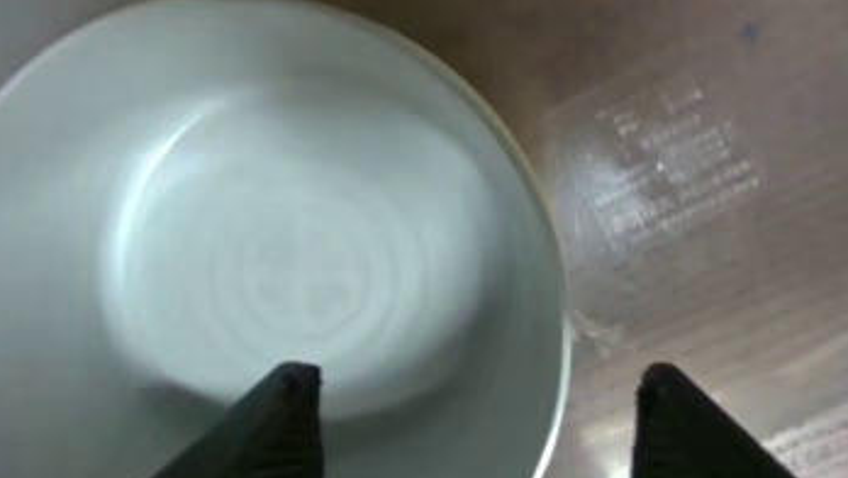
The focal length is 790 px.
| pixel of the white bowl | x=240, y=259 |
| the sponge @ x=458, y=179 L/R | Not in this picture. |
